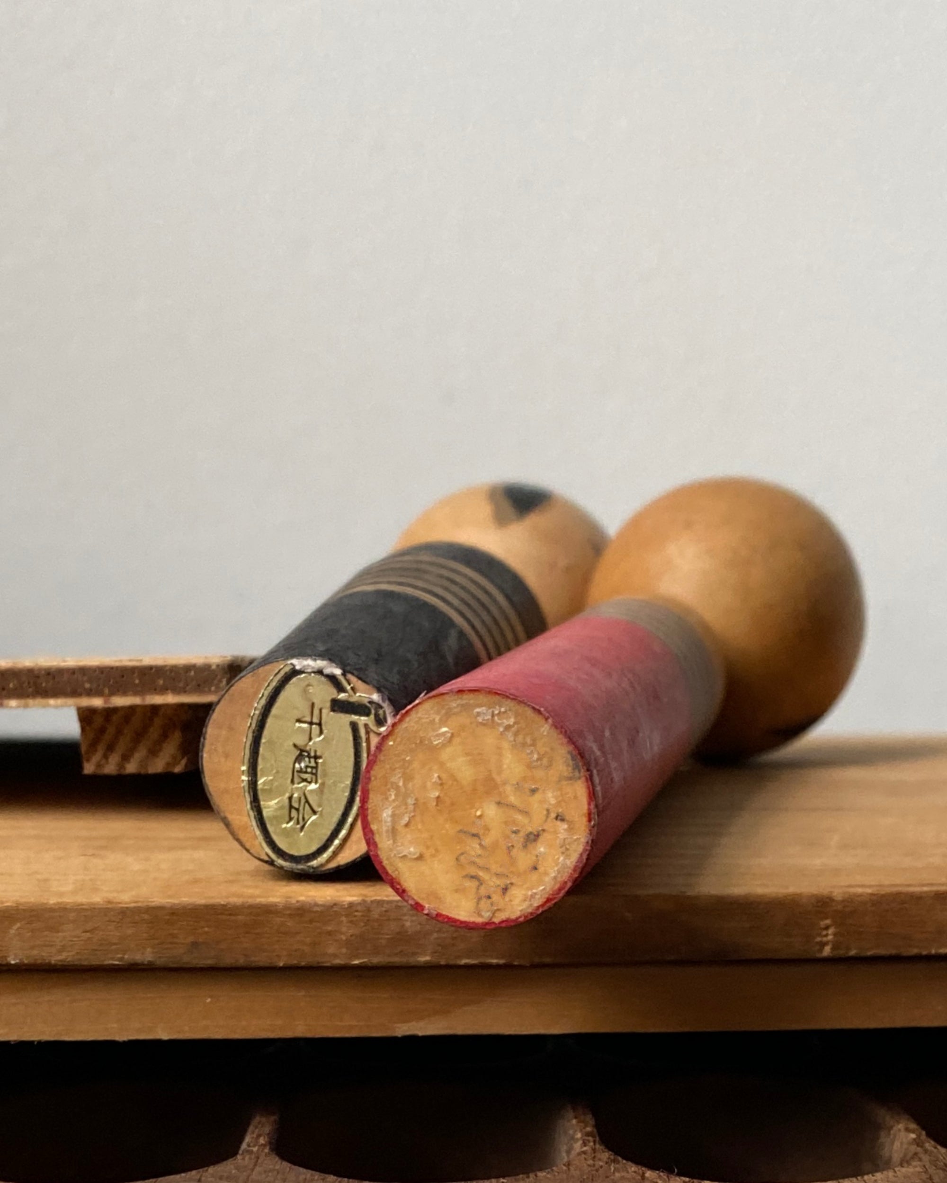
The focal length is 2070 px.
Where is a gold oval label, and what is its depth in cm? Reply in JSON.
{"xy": [308, 762], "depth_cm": 28.3}
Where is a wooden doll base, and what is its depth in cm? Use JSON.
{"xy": [478, 809], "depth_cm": 25.3}
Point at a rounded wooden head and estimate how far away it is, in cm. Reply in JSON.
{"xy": [749, 599], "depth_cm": 38.2}
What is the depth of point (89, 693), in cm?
31.8
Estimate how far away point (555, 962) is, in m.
0.270
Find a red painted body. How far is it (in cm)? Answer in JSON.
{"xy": [594, 717], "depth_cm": 26.3}
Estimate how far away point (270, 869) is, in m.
0.288
